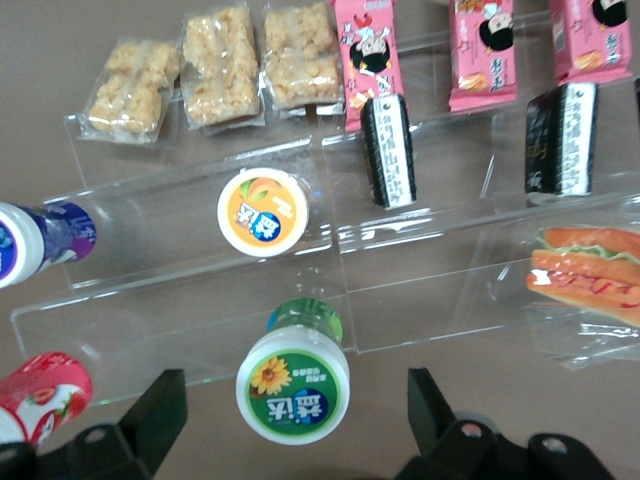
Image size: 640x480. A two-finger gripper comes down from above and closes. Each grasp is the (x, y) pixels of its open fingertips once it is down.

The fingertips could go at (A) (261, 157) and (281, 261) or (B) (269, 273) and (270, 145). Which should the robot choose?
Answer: A

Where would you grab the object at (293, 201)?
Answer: [[206, 212], [334, 213]]

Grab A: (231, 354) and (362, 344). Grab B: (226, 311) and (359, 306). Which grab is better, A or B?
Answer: A

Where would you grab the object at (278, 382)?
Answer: [[229, 353], [366, 377]]

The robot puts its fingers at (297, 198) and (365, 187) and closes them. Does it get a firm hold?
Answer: No

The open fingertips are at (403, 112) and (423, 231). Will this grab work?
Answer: No

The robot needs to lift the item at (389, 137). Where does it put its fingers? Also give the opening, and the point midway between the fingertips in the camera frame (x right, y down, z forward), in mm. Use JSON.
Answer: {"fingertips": [[350, 162], [420, 150]], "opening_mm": 52, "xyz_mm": [45, -62, 285]}

